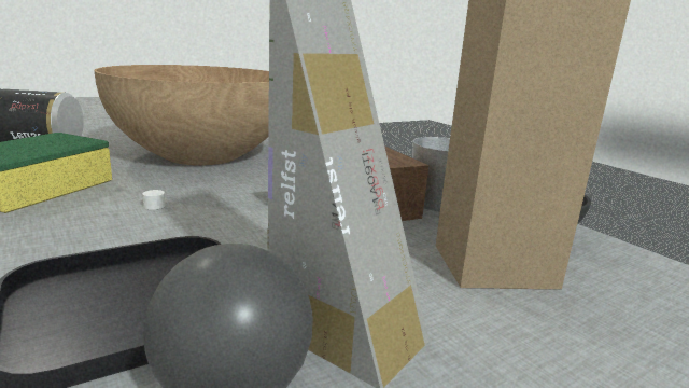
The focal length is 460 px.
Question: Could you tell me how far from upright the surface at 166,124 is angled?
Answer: 24°

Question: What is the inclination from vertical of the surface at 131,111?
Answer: 17°

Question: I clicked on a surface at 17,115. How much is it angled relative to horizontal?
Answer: 74°

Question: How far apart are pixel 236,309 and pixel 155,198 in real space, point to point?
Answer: 26 centimetres

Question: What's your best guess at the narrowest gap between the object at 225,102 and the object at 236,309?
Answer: 27 centimetres

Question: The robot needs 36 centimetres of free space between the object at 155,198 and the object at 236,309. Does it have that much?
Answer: No

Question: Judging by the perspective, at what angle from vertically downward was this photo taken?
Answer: 71°

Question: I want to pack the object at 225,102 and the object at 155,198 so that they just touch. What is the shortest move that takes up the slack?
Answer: 8 centimetres

